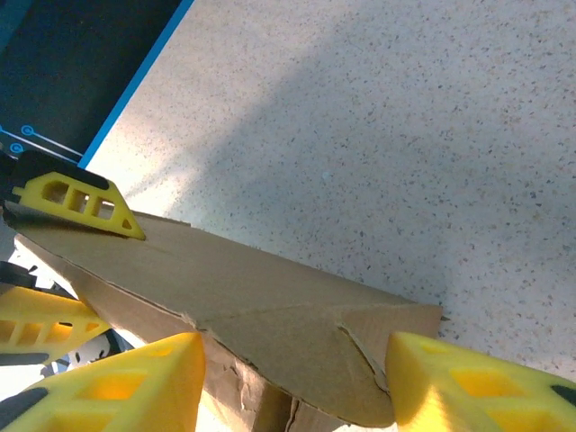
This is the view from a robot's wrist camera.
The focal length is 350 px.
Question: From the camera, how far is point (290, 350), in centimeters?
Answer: 9.1 cm

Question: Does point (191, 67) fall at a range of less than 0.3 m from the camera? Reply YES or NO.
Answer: NO

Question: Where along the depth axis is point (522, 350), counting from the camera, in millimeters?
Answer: 214 mm

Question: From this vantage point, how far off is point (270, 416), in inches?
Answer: 3.8 in

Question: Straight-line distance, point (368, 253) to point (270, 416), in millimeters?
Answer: 206 mm

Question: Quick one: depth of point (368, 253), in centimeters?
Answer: 28.8 cm

